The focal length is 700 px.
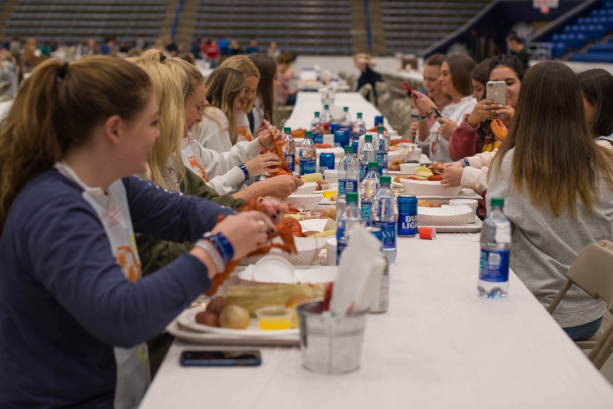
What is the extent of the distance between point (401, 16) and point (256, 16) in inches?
197

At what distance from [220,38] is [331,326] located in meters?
22.9

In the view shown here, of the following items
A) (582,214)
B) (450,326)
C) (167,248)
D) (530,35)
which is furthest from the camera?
(530,35)

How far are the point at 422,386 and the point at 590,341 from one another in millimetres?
1304

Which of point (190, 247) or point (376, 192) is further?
point (376, 192)

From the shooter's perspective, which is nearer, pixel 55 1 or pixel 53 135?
pixel 53 135

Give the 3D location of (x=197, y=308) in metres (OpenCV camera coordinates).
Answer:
(-0.25, 0.24, 1.59)

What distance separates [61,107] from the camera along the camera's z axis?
4.51 ft

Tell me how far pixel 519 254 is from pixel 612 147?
72cm

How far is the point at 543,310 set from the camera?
66.0 inches

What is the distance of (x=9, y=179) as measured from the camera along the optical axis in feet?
4.58

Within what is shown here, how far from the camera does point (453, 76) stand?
500 cm

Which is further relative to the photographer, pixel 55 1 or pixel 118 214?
pixel 55 1

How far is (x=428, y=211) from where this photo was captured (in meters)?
2.63

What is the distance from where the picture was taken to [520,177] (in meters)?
2.44

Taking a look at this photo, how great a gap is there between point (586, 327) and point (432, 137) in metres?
2.72

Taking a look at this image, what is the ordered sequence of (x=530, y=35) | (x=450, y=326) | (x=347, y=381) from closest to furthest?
(x=347, y=381), (x=450, y=326), (x=530, y=35)

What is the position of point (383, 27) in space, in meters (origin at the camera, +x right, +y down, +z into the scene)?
(2.63, -6.01, 23.69)

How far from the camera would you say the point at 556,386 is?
4.23 feet

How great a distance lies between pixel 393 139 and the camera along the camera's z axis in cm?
494

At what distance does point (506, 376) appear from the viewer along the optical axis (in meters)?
1.33

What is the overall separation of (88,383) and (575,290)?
1666 mm

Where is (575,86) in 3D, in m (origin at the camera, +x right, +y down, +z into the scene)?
(0.93, -0.41, 2.42)
